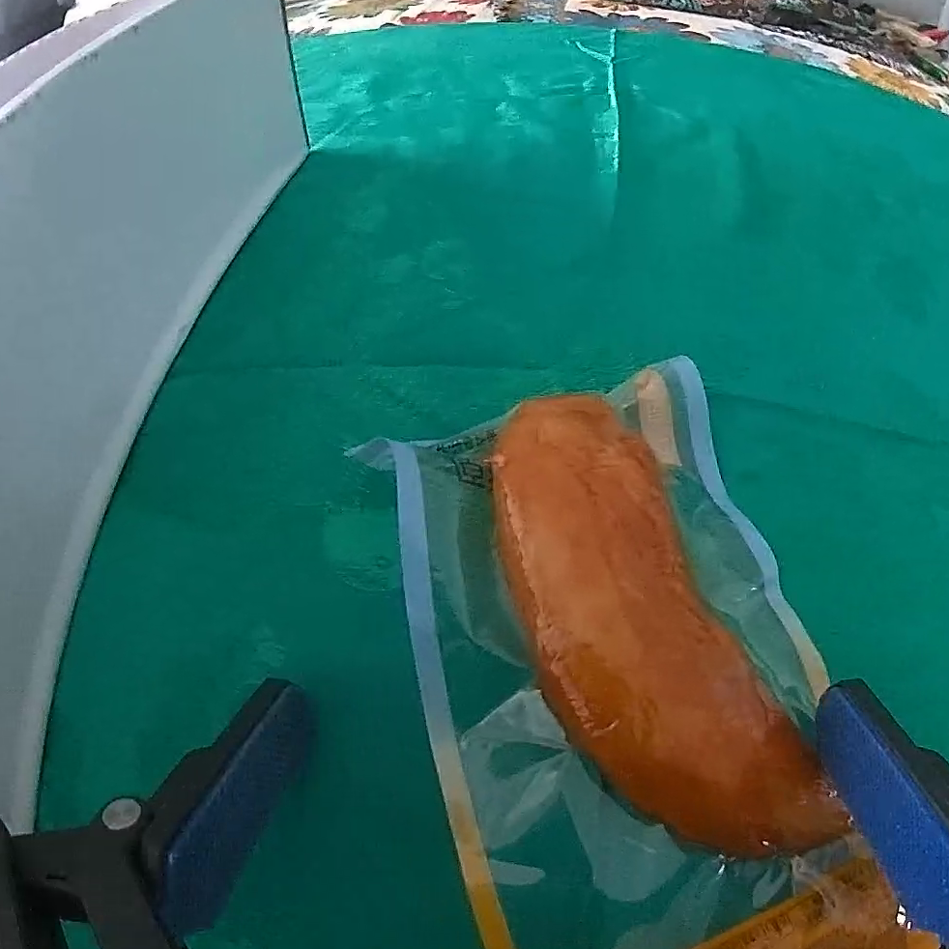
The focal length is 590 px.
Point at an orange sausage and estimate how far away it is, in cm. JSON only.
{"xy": [650, 687], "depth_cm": 9.6}
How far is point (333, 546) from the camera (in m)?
0.126
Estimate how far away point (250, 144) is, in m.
0.162
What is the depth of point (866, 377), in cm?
15.8
